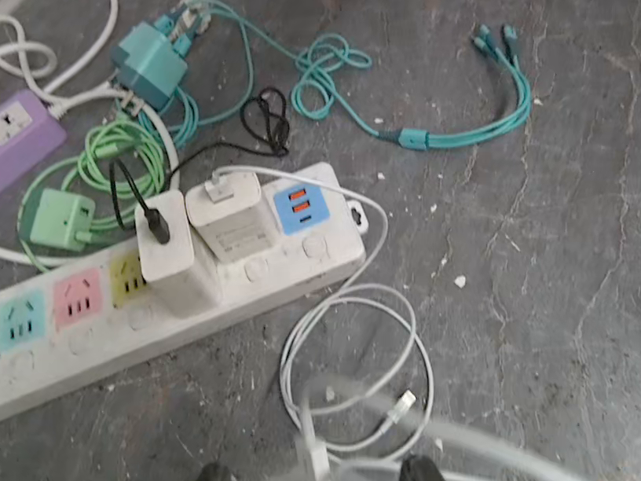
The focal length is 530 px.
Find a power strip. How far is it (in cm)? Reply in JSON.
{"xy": [82, 321], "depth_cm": 35.9}
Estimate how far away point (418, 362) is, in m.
0.340
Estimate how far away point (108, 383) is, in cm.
36.7
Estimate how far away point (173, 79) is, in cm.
45.5
